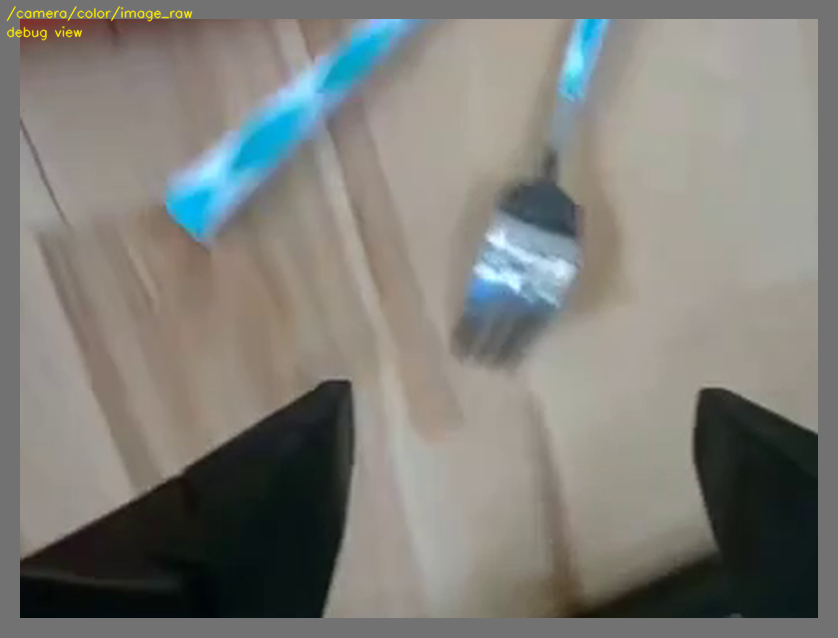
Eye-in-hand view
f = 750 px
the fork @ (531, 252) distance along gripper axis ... 15.3 cm.
